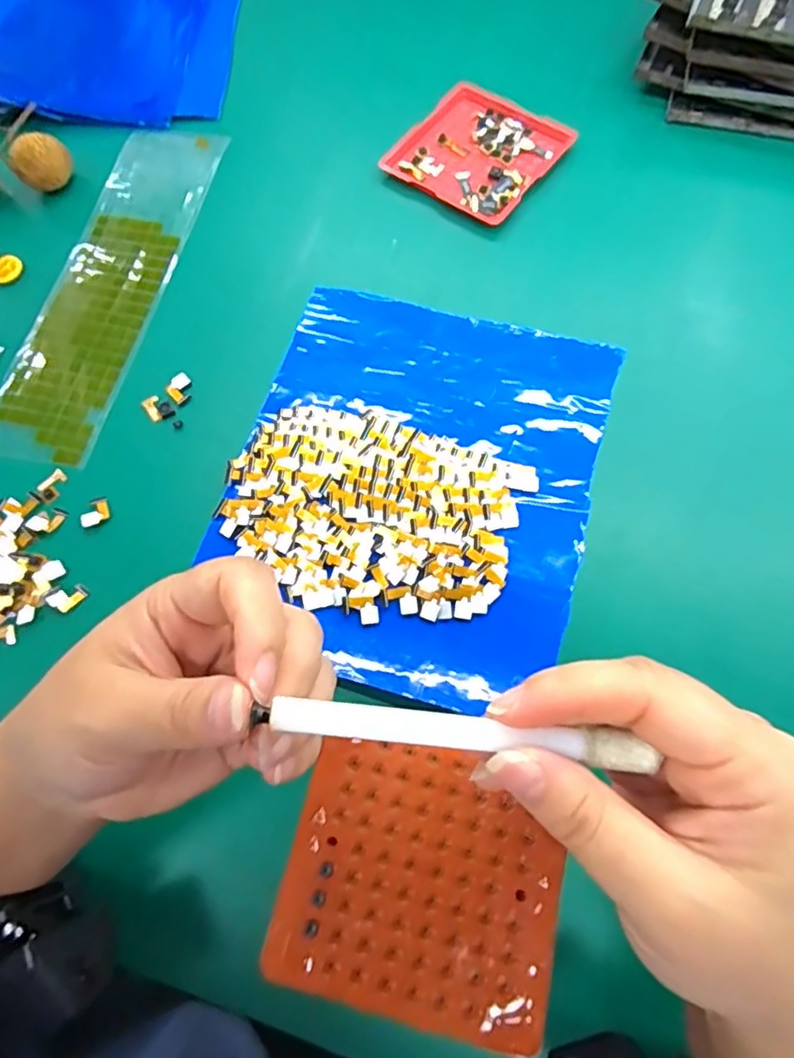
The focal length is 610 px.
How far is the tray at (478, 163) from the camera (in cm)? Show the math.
Opposite edges: (379, 167), (576, 134)
Real size ≈ 13.8 cm
Size in the image = √((576 − 379)² + (167 − 134)²) = 200 px
Distance = focal length × real size / size in the image = 610 × 13.8 / 200 = 42.1 cm
